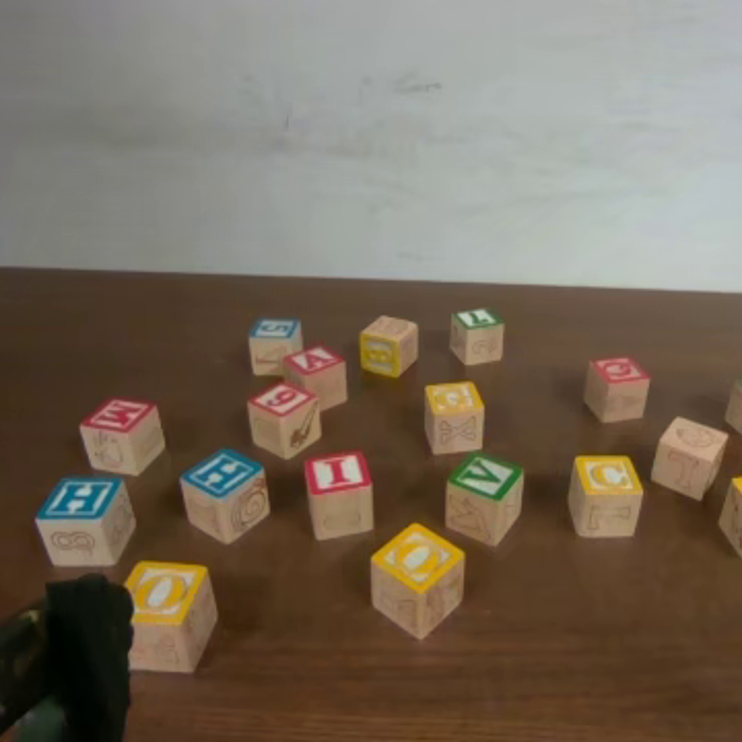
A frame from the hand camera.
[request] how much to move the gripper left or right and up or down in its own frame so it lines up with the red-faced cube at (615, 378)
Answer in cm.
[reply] right: 10.2 / down: 12.3
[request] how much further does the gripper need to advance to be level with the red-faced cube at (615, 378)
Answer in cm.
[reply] 31.9
